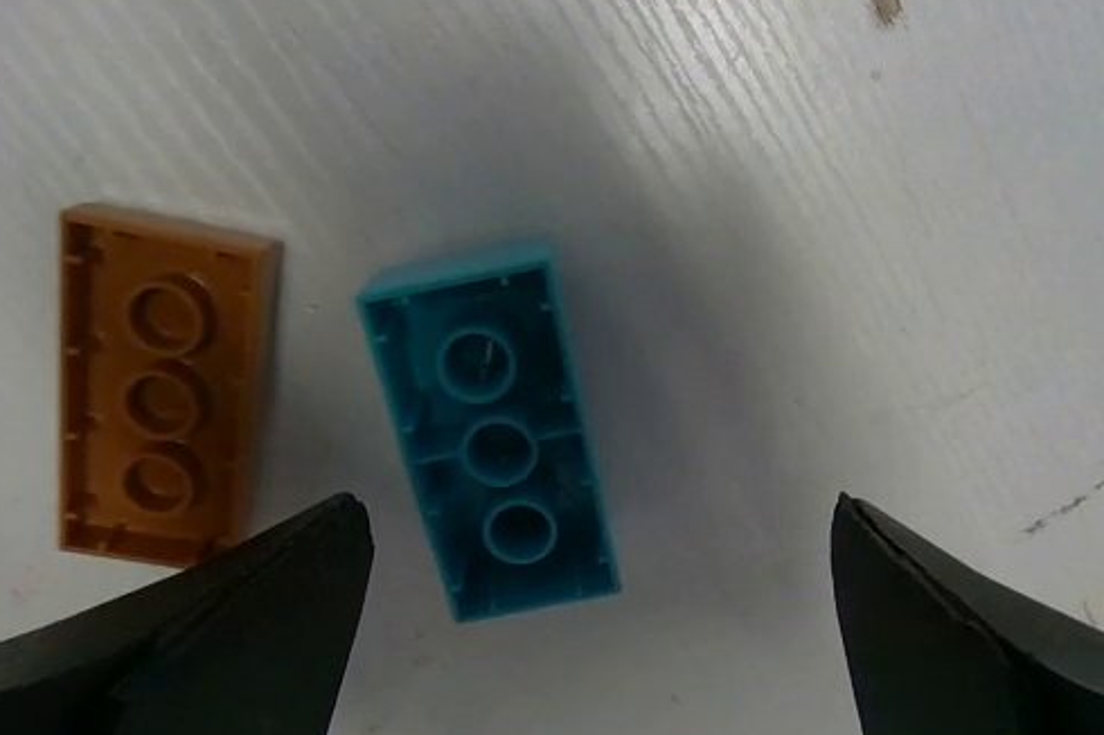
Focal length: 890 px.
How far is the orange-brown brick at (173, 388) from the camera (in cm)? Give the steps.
Actual size: about 3.4 cm
Edges: (62, 377), (259, 398)
Apparent size = sqrt((259 - 62)^2 + (398 - 377)^2) = 198 px
Distance from the camera = focal length * actual size / apparent size = 890 * 3.4 / 198 = 15.3 cm
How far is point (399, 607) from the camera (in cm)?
18.9
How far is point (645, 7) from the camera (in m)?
0.148
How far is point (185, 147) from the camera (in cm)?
15.0
